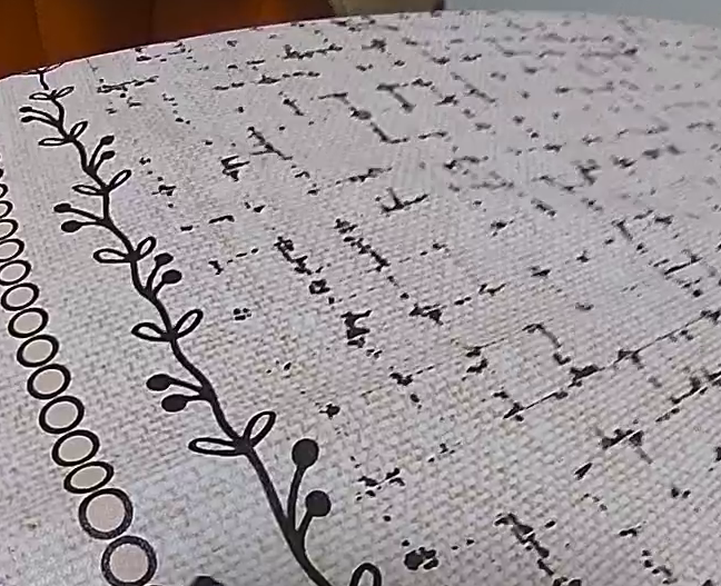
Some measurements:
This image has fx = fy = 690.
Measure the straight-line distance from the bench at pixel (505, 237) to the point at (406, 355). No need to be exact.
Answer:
about 6cm
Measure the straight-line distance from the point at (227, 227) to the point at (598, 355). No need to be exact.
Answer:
about 11cm
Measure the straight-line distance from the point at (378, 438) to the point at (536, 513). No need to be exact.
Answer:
about 4cm
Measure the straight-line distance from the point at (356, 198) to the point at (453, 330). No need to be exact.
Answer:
about 6cm
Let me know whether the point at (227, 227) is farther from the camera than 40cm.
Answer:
no
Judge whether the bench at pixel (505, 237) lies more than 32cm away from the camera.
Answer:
no
